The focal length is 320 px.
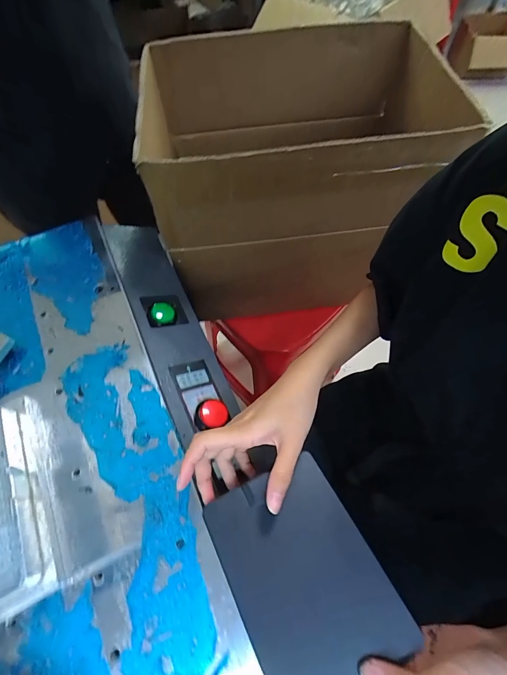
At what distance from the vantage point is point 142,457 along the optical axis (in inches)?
13.41

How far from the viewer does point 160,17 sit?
1220 millimetres

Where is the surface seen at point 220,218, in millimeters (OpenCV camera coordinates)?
(-48, -173, 460)

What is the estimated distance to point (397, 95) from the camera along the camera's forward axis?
595mm

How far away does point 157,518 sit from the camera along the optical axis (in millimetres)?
314

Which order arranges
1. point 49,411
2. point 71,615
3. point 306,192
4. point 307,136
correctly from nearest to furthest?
point 71,615, point 49,411, point 306,192, point 307,136

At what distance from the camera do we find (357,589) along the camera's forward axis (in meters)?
0.259

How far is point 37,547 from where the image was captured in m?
0.297

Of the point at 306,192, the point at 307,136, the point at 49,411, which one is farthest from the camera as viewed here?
the point at 307,136

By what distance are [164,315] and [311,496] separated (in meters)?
0.318

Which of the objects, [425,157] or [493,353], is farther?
[425,157]

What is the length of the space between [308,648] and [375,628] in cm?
5.4

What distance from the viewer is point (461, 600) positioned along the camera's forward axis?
39.7cm

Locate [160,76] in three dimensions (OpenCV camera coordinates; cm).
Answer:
(-16.3, -45.7, 55.1)

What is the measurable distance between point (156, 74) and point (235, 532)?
69.7 cm

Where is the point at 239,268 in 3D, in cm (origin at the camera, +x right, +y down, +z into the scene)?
(-2.5, -12.5, 57.1)

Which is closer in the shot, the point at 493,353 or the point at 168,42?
the point at 493,353

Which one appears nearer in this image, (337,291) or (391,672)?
(391,672)

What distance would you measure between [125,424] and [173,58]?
57.1 cm

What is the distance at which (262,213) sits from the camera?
46.3 cm

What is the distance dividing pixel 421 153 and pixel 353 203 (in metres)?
0.101

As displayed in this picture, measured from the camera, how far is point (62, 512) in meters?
0.324

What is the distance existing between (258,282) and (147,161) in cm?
29.2
